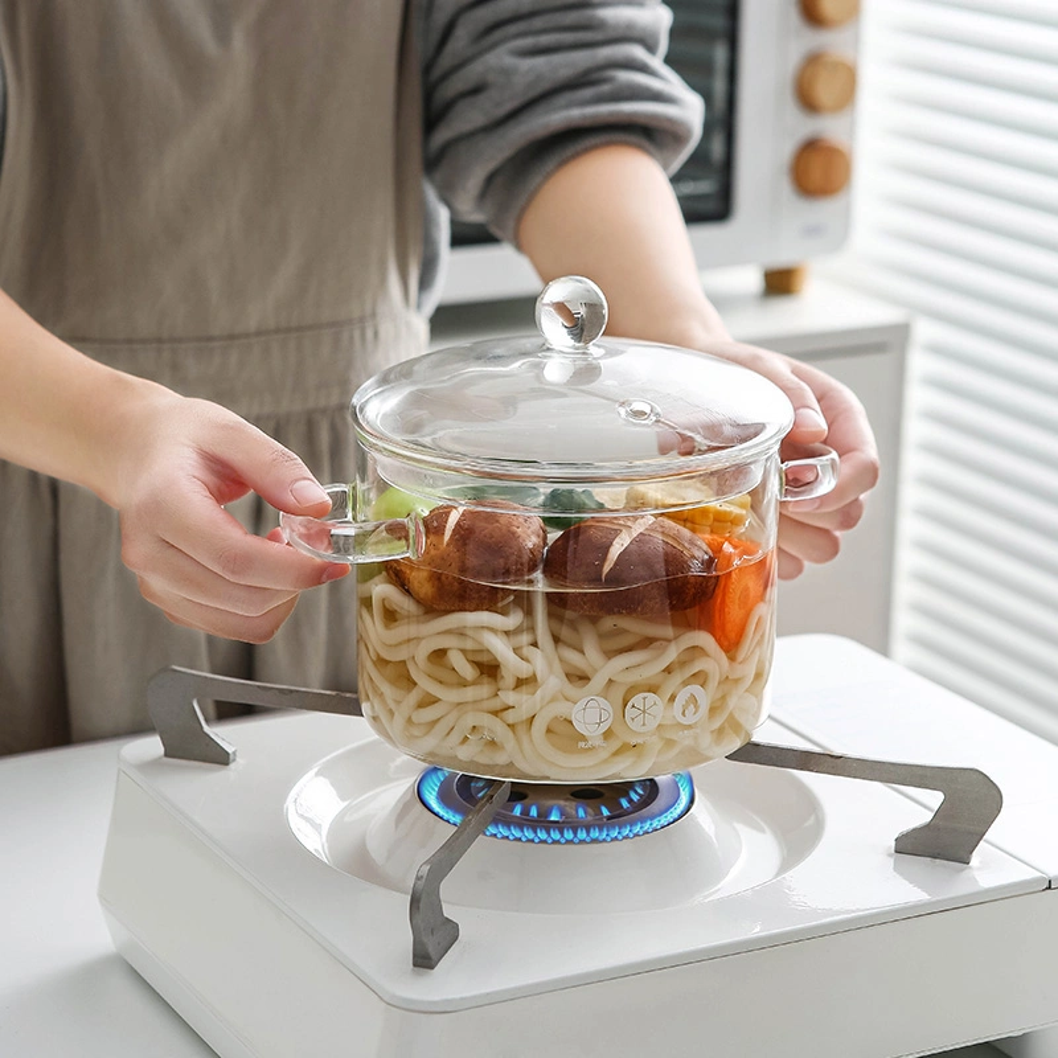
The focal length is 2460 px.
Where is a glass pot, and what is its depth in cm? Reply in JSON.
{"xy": [565, 550], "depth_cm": 89.6}
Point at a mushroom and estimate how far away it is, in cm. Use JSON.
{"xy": [630, 566], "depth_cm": 89.4}
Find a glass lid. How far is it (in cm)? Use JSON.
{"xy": [570, 404], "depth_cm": 90.8}
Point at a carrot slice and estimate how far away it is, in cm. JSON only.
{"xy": [734, 589], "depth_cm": 92.4}
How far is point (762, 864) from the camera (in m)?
1.001
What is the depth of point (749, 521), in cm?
94.5
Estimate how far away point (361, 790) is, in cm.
107.2
